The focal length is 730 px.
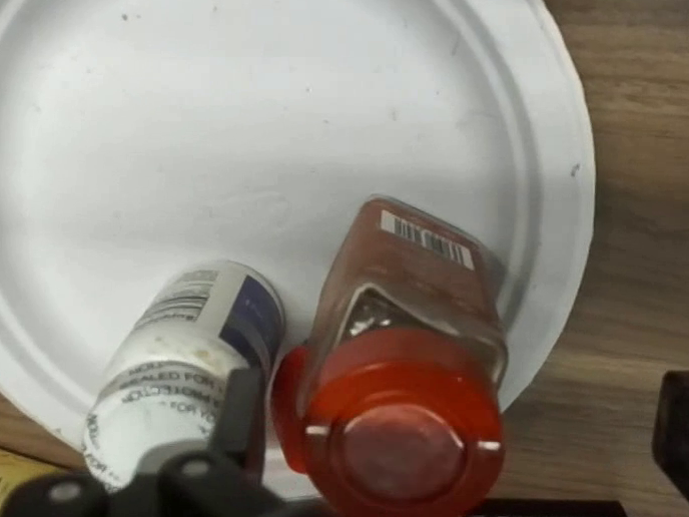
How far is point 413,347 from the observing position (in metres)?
0.154

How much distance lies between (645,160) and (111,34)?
17.0 cm

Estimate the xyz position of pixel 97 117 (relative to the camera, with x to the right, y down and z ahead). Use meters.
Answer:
(-0.080, -0.045, 0.239)

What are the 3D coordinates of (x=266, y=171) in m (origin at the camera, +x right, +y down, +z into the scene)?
(-0.026, -0.028, 0.242)

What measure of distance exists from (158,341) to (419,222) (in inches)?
3.29

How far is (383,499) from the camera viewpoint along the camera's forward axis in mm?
155

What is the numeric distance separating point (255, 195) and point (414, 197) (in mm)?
52

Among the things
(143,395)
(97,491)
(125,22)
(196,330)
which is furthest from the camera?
(125,22)

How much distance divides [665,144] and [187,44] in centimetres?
15.1

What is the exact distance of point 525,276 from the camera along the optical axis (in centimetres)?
23.0

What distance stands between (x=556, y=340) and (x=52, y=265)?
0.571 feet

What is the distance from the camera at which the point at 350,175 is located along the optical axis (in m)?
0.240

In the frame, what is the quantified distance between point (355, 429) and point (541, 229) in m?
0.101

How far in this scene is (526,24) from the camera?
0.667ft

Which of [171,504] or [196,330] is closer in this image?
[171,504]

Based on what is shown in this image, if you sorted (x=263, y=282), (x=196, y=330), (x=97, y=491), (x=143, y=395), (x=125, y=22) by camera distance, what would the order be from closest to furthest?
(x=97, y=491)
(x=143, y=395)
(x=196, y=330)
(x=125, y=22)
(x=263, y=282)

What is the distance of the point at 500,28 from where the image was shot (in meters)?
0.204

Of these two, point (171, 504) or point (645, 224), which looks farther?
point (645, 224)

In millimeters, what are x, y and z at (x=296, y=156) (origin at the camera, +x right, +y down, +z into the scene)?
(-16, -33, 239)

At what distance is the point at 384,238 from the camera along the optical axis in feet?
0.645

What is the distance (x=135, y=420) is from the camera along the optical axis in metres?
0.183

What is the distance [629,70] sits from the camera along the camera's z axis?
225mm
